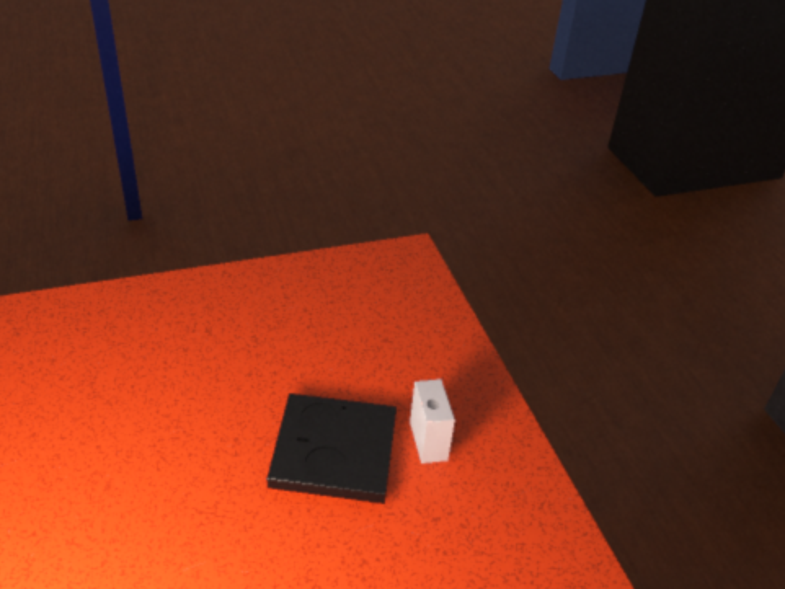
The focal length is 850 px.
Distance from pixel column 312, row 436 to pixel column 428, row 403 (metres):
0.152
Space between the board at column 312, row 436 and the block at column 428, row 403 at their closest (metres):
0.020
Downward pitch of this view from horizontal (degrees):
41
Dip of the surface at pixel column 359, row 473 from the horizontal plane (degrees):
0
